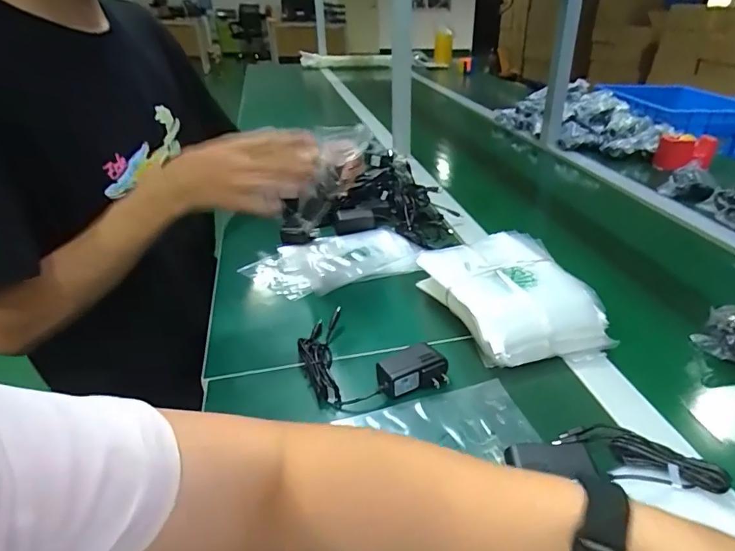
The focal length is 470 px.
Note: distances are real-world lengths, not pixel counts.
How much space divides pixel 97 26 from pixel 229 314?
0.382m

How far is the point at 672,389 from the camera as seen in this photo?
0.983 meters

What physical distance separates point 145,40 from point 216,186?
297mm

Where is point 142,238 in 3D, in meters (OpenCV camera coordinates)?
(-0.249, -0.042, 0.560)

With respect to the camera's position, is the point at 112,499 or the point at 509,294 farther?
the point at 509,294

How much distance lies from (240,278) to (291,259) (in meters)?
0.083

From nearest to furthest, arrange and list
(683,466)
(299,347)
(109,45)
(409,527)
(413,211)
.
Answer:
1. (409,527)
2. (683,466)
3. (299,347)
4. (109,45)
5. (413,211)

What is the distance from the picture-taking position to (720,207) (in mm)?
860

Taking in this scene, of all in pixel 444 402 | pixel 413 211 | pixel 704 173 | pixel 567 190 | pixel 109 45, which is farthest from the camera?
pixel 567 190

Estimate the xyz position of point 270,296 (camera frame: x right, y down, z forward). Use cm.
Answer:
(-13.3, 3.0, 67.9)

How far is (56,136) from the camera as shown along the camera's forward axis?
551 millimetres

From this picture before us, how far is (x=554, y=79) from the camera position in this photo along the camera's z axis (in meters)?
1.286

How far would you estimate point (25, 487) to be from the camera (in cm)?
18.1

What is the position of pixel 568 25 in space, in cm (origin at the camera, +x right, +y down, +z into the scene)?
(52.5, -64.9, 118.3)

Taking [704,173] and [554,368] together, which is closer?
[554,368]

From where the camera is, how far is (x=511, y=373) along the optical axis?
0.529m

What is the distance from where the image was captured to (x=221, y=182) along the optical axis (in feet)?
1.784

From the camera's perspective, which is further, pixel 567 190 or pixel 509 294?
pixel 567 190

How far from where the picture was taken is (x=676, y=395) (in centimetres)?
98.2

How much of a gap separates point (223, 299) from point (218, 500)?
42.6 centimetres

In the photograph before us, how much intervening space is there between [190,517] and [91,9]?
60.5cm

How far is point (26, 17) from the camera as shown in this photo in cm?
55.3

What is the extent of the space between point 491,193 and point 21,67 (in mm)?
1065
